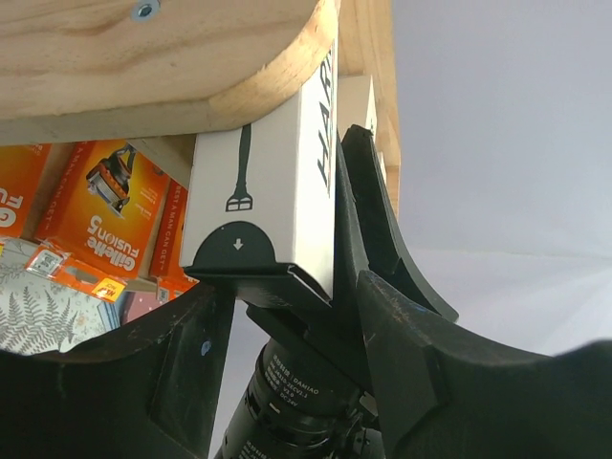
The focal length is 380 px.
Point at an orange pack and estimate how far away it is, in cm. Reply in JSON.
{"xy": [98, 219], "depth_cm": 32.9}
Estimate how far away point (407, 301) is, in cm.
10.7
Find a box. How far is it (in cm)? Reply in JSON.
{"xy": [258, 238], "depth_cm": 9.7}
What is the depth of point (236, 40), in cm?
9.7
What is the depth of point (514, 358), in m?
0.063
